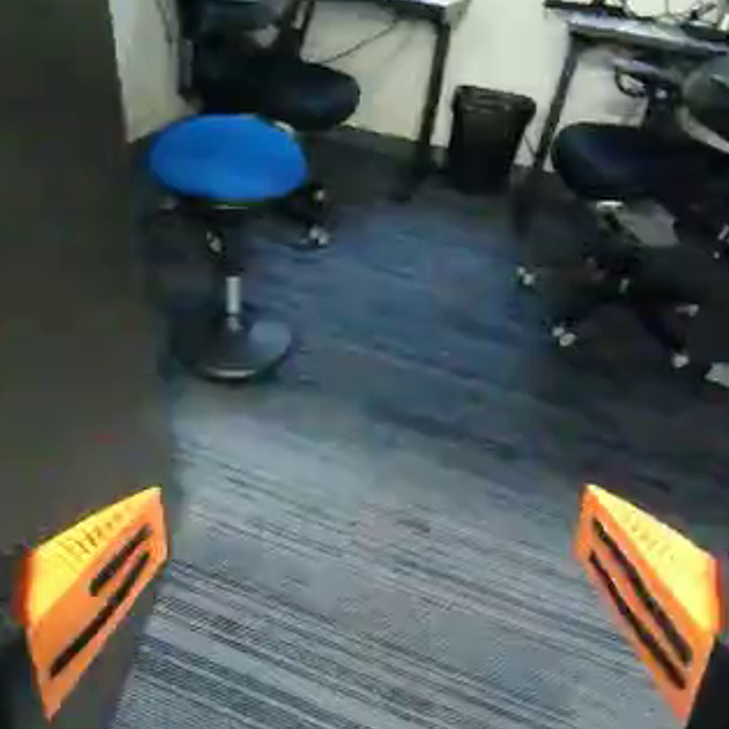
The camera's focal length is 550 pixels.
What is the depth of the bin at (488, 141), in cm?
253.7
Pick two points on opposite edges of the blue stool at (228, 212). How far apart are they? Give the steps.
True span ≈ 59.5 cm
Edge pixels: (228, 117), (228, 381)
Apparent span = 381 - 117 = 264 px
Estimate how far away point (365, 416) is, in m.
1.387
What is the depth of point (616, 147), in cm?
156.2
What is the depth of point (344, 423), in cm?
136.0
